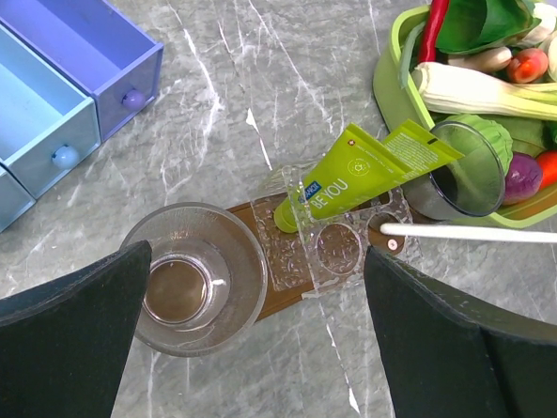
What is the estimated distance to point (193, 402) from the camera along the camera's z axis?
30.1cm

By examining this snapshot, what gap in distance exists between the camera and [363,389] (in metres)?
0.357

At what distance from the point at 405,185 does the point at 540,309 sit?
1.041 ft

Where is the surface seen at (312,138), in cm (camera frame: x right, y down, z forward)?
(3.8, -8.0, 41.9)

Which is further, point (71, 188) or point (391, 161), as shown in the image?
point (71, 188)

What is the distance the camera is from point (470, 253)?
1.492ft

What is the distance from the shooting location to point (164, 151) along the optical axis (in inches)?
13.89

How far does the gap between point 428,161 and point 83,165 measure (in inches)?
11.20

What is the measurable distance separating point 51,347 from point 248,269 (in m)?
0.146

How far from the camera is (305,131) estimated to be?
0.418 m

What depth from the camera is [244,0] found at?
1.448 feet

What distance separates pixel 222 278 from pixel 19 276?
0.165 m

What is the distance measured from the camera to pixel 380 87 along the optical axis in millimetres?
442

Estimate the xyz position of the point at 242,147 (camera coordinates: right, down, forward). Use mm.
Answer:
(-37, -64, 384)

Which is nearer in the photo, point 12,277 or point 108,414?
point 108,414

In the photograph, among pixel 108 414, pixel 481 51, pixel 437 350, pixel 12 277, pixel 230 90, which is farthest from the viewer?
pixel 481 51

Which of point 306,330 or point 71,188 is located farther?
point 306,330

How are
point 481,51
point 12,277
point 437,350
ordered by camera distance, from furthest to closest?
point 481,51, point 12,277, point 437,350

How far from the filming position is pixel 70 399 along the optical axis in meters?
0.091

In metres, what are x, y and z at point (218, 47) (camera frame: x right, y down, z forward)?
(-0.067, -0.181, 0.409)

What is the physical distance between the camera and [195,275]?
0.301 m

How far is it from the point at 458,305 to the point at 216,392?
27.6 cm

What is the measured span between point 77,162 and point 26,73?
81mm
